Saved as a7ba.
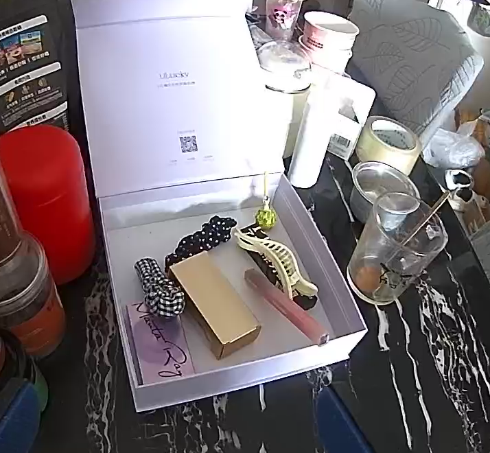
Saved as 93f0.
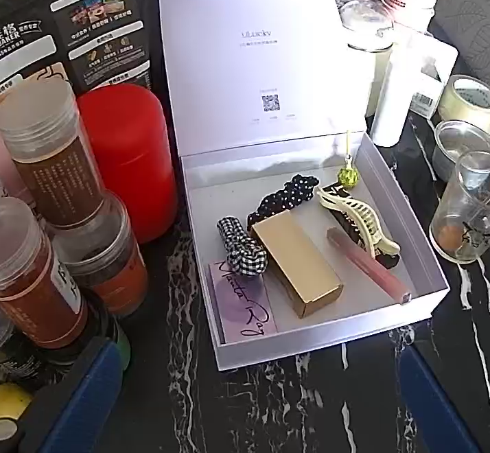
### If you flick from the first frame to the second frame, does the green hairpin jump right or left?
Right

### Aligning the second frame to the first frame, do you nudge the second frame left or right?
Left

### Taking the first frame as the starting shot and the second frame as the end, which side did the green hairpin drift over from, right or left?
Left

